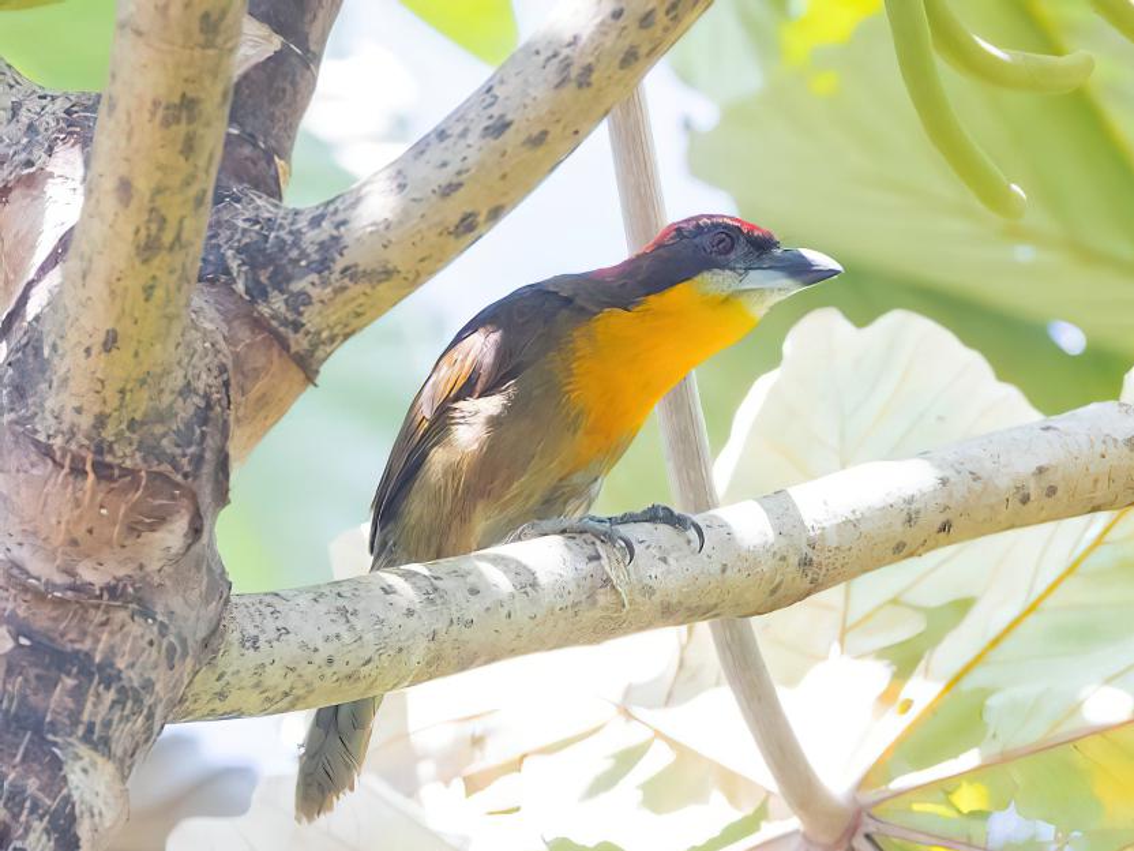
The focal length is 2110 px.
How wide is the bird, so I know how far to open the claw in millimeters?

76 mm

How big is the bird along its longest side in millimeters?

173 mm

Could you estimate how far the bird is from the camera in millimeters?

499 mm

